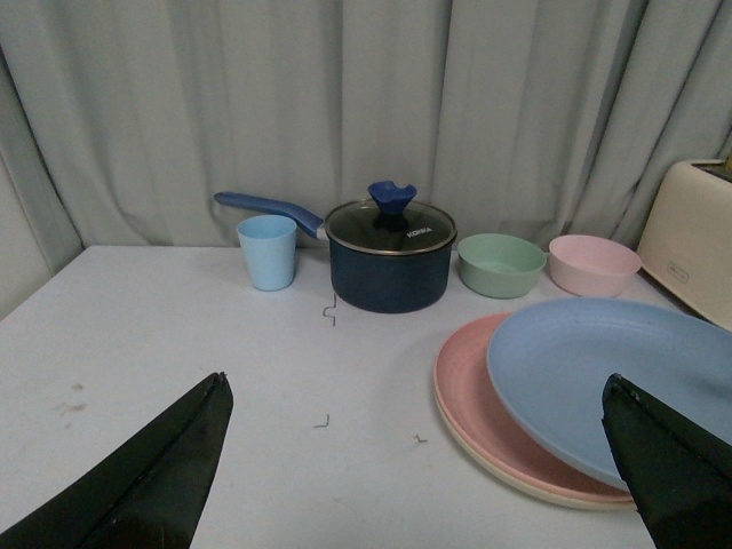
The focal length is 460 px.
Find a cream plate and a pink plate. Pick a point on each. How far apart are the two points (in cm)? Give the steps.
Cream plate: pixel (527, 487), depth ≈ 34.5 cm
Pink plate: pixel (470, 378), depth ≈ 45.1 cm
Gap in the image plane ≈ 6.5 cm
Depth gap = 45.1 - 34.5 = 10.6 cm
Distance = √(gap in the image plane² + depth gap²) = √(6.5² + 10.6²) = 12.4 cm
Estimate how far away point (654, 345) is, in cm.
46.8
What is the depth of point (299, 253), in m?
0.707
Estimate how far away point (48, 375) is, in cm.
46.9
